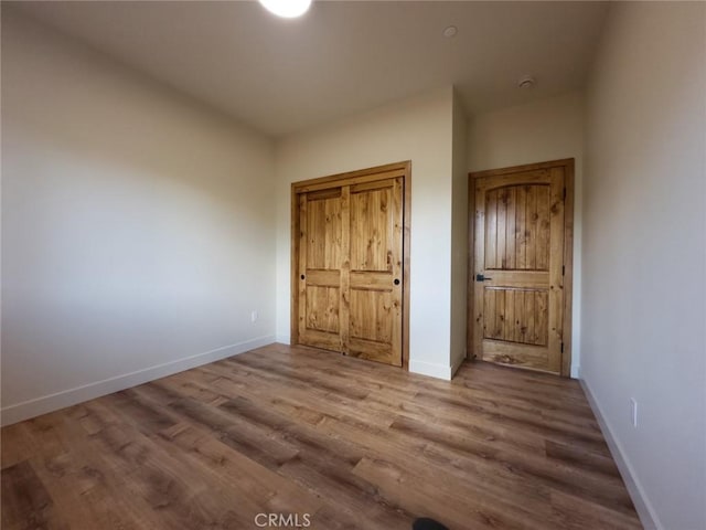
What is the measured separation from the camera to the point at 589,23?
6.22 ft

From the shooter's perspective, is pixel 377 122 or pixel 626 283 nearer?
pixel 626 283

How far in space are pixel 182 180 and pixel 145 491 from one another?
8.17 ft

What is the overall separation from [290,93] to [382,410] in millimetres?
2970

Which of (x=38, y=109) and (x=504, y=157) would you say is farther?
(x=504, y=157)

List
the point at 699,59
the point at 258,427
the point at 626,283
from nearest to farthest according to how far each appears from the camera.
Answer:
the point at 699,59 < the point at 626,283 < the point at 258,427

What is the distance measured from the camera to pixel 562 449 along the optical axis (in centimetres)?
162

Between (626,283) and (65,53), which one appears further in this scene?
(65,53)

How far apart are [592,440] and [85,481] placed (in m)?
2.82

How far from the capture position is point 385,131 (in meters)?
2.95

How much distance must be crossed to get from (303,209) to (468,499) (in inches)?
126

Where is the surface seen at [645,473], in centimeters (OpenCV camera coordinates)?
(126, 89, 120)

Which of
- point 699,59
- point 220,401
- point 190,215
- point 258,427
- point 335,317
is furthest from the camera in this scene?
point 335,317

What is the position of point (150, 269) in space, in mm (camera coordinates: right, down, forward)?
(-1831, 45, 2533)

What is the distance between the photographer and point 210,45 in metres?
2.15

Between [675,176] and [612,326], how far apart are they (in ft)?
3.46

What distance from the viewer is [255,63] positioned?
7.72 feet

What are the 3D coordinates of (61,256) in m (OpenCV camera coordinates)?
(-2.13, -0.06, 2.04)

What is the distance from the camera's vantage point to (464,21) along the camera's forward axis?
1.90m

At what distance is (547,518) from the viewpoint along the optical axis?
1.19 m

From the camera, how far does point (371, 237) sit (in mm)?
3119

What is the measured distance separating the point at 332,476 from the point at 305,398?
881 millimetres

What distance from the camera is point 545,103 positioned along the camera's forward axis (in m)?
2.81
